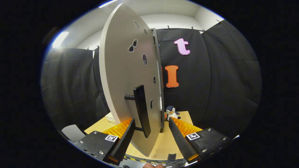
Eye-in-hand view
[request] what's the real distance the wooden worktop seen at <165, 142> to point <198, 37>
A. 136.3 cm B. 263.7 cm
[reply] A.
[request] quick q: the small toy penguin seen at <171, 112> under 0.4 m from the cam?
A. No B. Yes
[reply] A.
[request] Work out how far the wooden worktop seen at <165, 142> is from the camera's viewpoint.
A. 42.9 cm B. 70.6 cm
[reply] A.
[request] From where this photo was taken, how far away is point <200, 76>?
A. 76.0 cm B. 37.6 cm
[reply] A.
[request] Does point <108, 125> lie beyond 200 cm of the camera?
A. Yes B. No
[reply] B.
